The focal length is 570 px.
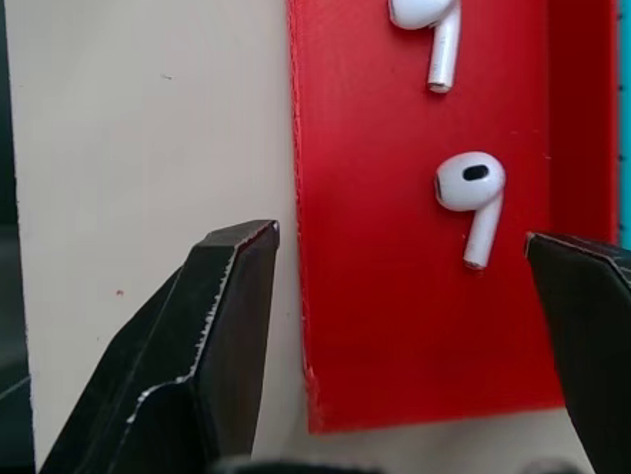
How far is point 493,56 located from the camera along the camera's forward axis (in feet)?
0.49

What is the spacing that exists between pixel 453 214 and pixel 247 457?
9.9 centimetres

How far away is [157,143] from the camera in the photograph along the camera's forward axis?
0.15 m

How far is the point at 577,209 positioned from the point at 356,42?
0.07 meters

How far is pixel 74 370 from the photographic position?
154 mm

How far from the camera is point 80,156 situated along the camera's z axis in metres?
0.15

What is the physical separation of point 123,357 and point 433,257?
10.4cm

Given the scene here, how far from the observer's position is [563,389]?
86 mm

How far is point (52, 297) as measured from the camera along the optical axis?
152mm

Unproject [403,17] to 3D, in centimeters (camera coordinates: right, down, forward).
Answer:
(2.3, -5.7, 14.2)

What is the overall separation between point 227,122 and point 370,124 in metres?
0.04

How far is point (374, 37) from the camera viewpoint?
14.8 centimetres

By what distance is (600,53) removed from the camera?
13.6cm

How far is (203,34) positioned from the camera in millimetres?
147

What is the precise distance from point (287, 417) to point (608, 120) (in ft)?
0.38

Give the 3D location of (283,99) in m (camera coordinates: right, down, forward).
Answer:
(-0.008, -0.037, 0.150)

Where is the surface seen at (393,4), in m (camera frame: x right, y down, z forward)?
(0.020, -0.061, 0.143)

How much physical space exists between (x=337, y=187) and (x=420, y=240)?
0.03 metres
